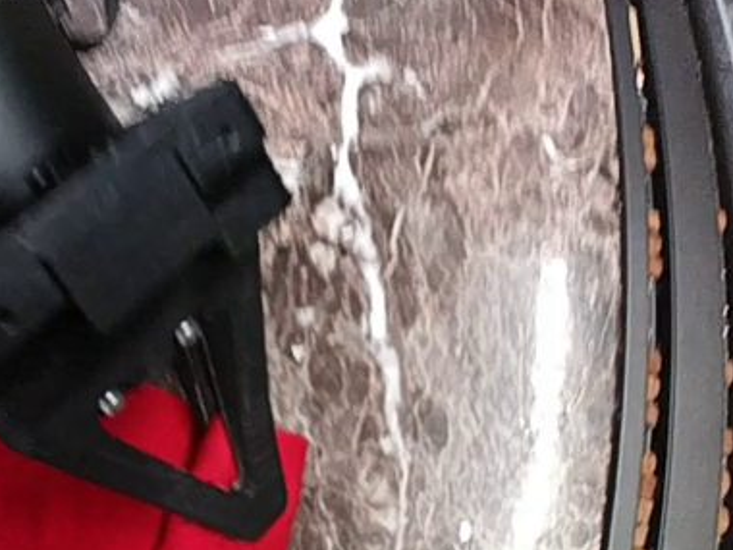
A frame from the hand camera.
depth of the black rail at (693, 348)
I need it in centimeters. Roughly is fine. Approximately 20 centimeters.
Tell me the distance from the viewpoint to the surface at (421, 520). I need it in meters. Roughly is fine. Its depth is about 0.18 meters.
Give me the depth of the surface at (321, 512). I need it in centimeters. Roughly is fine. I'd estimate 18 centimeters.
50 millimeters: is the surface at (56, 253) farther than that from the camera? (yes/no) Yes
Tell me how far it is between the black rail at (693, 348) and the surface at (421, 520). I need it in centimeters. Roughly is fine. I get 11 centimeters.
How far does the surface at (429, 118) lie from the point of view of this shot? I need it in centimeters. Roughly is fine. Close to 23 centimeters.
